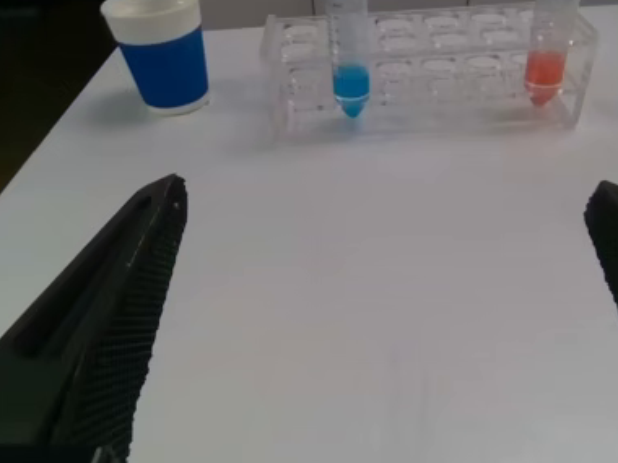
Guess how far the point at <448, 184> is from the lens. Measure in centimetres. 36.0 centimetres
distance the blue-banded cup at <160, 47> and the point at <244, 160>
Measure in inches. 4.5 inches
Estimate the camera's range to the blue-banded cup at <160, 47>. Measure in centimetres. 41.7 centimetres
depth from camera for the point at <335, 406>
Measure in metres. 0.249 metres
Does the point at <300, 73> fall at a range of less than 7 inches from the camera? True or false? false
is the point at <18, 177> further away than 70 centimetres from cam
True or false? false
